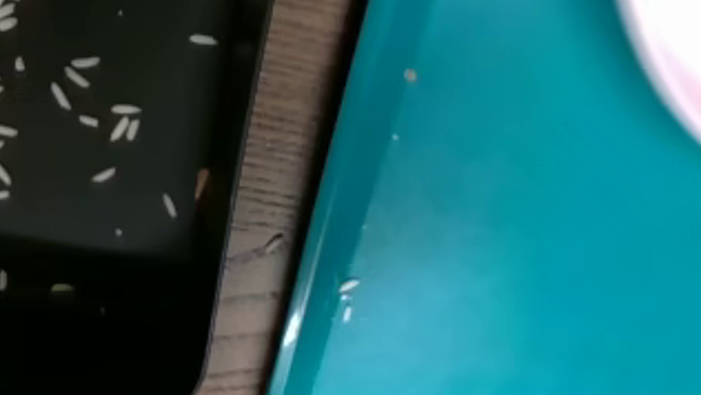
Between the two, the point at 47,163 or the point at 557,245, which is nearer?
the point at 47,163

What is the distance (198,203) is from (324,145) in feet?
0.12

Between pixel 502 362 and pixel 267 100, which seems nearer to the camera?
pixel 267 100

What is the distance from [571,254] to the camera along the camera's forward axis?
0.21m

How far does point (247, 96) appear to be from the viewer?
0.18 m

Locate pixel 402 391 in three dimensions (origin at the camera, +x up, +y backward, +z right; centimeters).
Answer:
(-6.3, -23.0, 1.7)

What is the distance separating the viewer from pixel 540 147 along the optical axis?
197mm

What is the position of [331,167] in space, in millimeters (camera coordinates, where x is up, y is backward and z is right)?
(7, -184, -5)

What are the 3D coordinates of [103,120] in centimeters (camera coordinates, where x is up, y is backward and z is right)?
(1.9, -18.6, -6.3)

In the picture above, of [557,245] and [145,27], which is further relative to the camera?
[557,245]

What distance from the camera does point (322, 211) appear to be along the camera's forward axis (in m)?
0.19

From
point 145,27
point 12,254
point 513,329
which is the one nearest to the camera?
point 145,27

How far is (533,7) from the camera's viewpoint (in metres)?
0.18

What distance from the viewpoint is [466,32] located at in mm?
182

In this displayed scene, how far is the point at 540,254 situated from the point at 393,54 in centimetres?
7.7

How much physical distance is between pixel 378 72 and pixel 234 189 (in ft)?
0.15

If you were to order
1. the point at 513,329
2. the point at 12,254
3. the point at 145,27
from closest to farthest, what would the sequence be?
the point at 145,27 → the point at 12,254 → the point at 513,329

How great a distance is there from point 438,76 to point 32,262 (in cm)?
12.2

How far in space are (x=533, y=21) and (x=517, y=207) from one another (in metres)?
0.05

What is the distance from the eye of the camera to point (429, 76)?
18.6 cm

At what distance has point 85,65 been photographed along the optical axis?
0.18 meters

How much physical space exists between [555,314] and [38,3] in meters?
0.17

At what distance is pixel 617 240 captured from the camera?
21.2 cm
